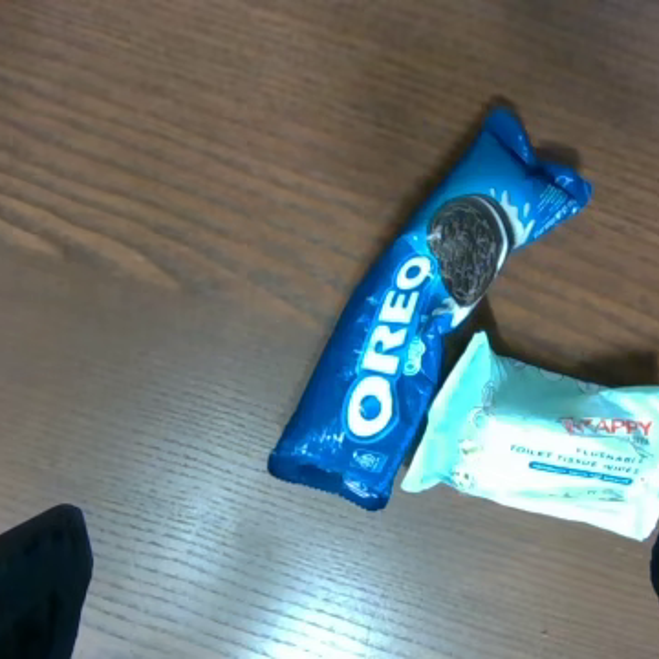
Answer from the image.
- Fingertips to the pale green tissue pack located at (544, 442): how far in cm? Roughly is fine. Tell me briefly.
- approx 18 centimeters
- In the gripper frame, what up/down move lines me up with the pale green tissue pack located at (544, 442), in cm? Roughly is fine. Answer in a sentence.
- The gripper's vertical error to the pale green tissue pack located at (544, 442), expressed in its own frame, is 9 centimeters down.
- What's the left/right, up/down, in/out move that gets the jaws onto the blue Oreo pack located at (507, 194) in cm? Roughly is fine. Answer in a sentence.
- Shift 6 centimeters to the right, 1 centimeter up and 19 centimeters forward.
